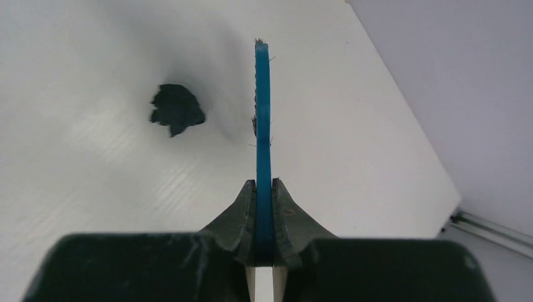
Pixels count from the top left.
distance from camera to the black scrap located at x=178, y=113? about 0.233 meters
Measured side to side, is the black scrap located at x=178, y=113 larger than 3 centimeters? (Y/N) Y
